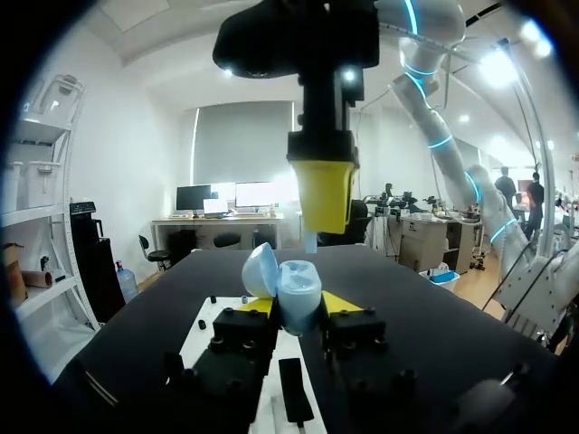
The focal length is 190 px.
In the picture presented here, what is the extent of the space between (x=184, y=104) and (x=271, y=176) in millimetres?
1886

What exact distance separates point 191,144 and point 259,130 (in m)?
1.091

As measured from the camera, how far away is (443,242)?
4.859 feet

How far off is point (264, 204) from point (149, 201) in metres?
1.523

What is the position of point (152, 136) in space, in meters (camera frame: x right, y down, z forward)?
(-1.877, -1.099, 1.734)

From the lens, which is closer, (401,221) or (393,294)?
(393,294)

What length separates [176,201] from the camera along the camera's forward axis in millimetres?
2254

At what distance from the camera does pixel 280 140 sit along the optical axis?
2578mm

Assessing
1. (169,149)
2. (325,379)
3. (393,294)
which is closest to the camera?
(325,379)

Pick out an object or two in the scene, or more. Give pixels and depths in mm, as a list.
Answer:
- lid (258, 269): 99 mm

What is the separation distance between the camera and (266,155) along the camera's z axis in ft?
8.449

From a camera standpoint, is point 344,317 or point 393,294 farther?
point 393,294

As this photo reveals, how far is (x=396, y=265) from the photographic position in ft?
1.592

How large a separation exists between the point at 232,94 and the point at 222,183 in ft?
4.394

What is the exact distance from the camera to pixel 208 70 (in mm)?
1533

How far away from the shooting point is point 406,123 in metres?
2.574

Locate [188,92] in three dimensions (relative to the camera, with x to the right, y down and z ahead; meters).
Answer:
(-1.519, -1.786, 1.864)

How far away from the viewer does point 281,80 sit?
6.519ft
